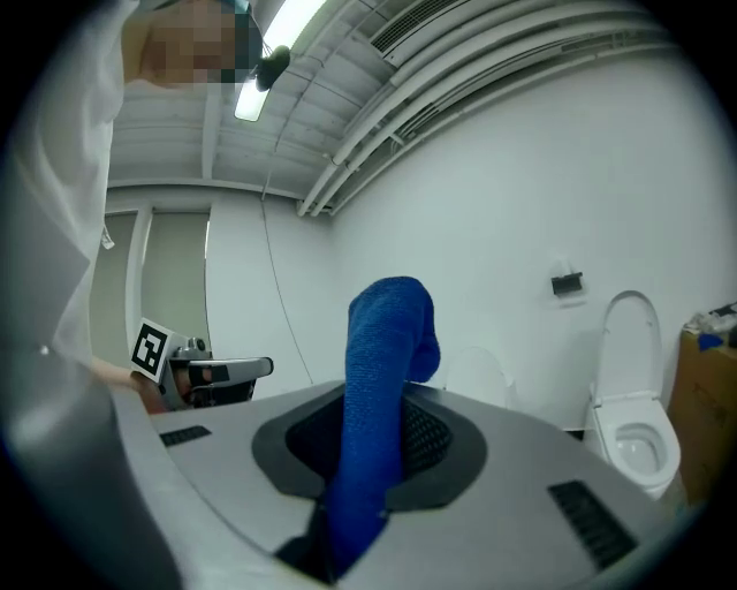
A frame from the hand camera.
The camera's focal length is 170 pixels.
<question>Let me know the depth of the spot at pixel column 386, row 325.</question>
<answer>About 88 millimetres.</answer>
<question>which of the blue cloth roll at column 387, row 393 and the spot at pixel column 325, row 163 does the camera see from farther away</question>
<answer>The spot at pixel column 325, row 163.</answer>
<question>How far does the camera sit from the spot at pixel column 401, row 221?</question>
<answer>About 1507 millimetres.</answer>
